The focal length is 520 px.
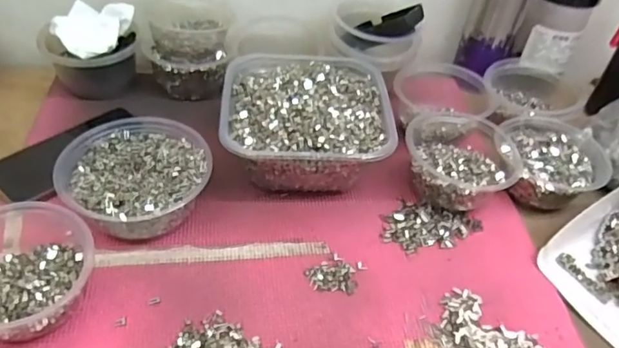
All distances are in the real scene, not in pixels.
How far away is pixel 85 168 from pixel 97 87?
6.69 inches

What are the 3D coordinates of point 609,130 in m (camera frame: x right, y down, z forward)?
(0.345, -0.050, 0.596)

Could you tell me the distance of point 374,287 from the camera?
0.467 m

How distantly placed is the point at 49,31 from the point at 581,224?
623 mm

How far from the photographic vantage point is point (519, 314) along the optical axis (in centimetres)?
45.8

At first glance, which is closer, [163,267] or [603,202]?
[163,267]

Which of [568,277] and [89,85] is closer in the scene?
[568,277]

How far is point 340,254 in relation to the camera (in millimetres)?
489

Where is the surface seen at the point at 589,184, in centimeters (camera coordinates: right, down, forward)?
(29.6, 1.1, 54.6)

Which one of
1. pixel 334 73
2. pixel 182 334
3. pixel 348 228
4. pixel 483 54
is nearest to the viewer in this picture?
pixel 182 334

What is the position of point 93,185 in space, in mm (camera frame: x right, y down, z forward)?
(-198, 11, 473)

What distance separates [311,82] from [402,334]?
0.272 meters

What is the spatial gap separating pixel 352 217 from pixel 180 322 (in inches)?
7.69

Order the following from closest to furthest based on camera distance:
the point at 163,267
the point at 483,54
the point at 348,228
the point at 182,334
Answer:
the point at 182,334 < the point at 163,267 < the point at 348,228 < the point at 483,54

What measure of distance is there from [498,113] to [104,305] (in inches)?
18.83

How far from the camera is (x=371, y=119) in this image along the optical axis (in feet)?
1.759

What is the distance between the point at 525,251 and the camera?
512 millimetres

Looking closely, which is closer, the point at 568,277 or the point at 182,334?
the point at 182,334

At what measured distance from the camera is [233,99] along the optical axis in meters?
0.546

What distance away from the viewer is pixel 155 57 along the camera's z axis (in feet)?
2.031

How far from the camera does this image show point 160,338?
420 mm

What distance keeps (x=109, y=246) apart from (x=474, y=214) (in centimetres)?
36.2

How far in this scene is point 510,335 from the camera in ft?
1.434
